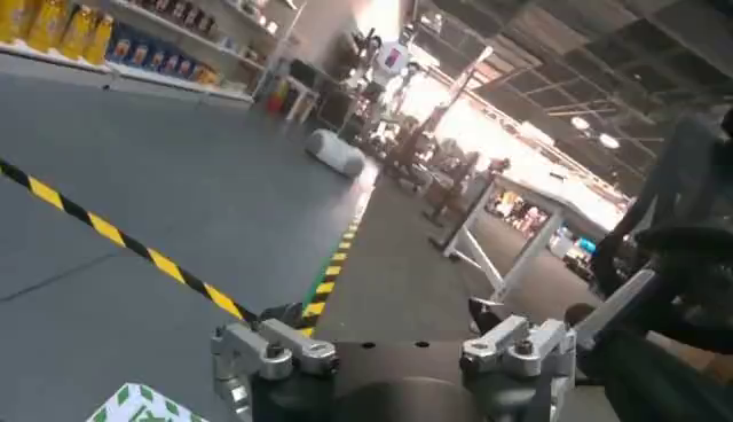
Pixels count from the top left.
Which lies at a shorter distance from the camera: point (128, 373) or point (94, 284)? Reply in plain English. That would be point (128, 373).
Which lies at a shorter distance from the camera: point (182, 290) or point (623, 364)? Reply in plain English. That would be point (623, 364).
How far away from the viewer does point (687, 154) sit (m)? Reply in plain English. Close to 0.879 meters.
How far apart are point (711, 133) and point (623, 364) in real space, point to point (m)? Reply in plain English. About 0.645 meters.
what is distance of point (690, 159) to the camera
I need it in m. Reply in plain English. Estimated at 0.879 meters.
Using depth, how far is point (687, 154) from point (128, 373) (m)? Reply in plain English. That's roughly 1.281 meters.
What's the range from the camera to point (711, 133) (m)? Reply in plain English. Approximately 0.888 meters.
